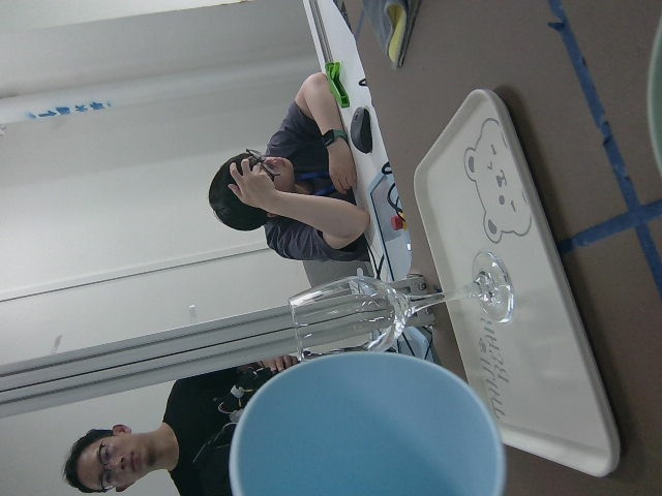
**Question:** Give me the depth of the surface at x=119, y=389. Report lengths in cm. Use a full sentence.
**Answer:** The depth of the surface at x=119, y=389 is 58.1 centimetres.

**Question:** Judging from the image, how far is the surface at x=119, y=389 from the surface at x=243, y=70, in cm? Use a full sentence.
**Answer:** The real-world distance between the surface at x=119, y=389 and the surface at x=243, y=70 is approximately 215.5 centimetres.

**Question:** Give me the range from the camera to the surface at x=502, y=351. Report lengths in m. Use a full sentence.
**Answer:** The distance between the lens and the surface at x=502, y=351 is 0.475 metres.

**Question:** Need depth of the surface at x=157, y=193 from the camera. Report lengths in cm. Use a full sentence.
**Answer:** The z-distance from the camera to the surface at x=157, y=193 is 262.9 centimetres.

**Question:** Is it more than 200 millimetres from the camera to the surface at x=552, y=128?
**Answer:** Yep

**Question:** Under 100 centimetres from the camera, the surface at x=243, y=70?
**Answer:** Nope

